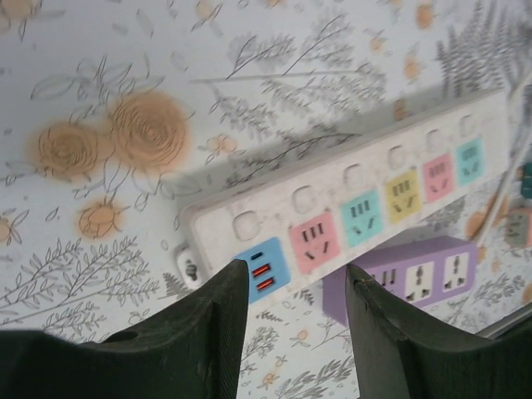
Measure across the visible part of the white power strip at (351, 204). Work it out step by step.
Actual size ≈ 7.9 cm
Opposite edges: (330, 150), (369, 249)
Apparent size = √((369 - 330)² + (249 - 150)²) = 106 px
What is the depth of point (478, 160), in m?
0.318
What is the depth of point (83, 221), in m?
0.198
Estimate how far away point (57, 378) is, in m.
0.039
